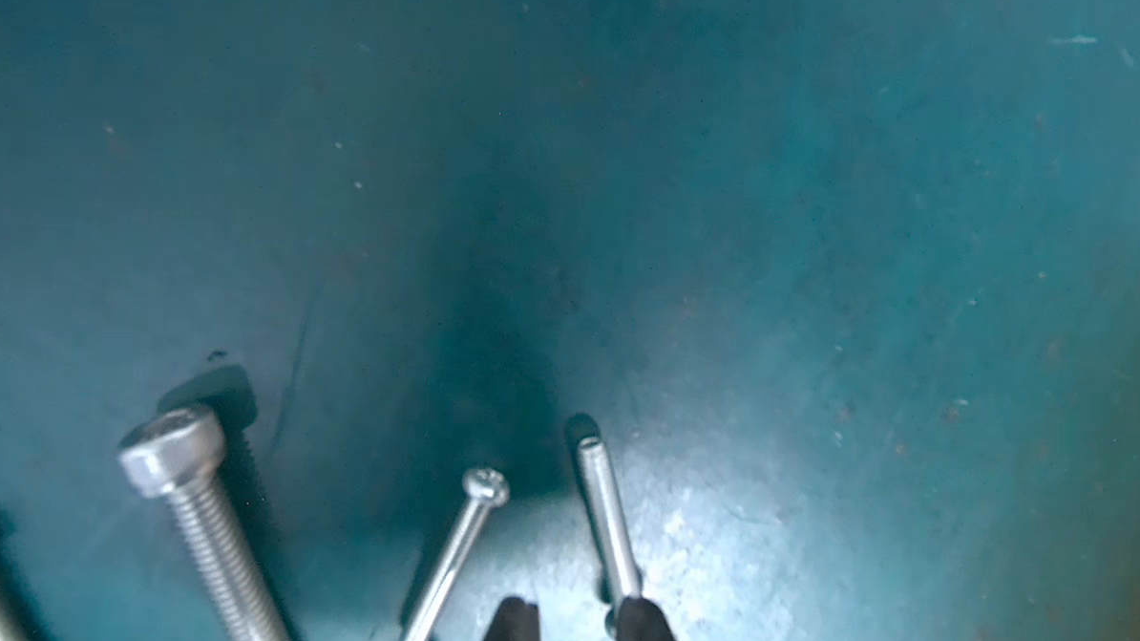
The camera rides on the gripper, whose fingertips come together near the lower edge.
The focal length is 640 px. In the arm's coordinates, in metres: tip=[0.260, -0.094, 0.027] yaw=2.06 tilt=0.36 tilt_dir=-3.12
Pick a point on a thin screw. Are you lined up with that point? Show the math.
Thin screw: pixel (607, 515)
Where the gripper would land: (565, 563)
Offset right in the picture ≈ 0.007 m
Offset up in the picture ≈ 0.009 m
Picture right, in the arm's axes = (cos(yaw), sin(yaw)) = (cos(2.06), sin(2.06)) = (-0.470, 0.883)
Picture up, in the arm's axes = (-sin(yaw), cos(yaw)) = (-0.883, -0.470)
Move = offset right × picture right + offset up × picture up = 0.007 × (-0.470, 0.883) + 0.009 × (-0.883, -0.470) = (-0.011, 0.002) m
New position = tip + move = (0.260, -0.094) + (-0.011, 0.002) = (0.249, -0.092) m
Distance to move = √((-0.011)² + 0.002²) = 0.011 m
Lined up (within 0.02 m)? 0.011 < 0.02, so yes
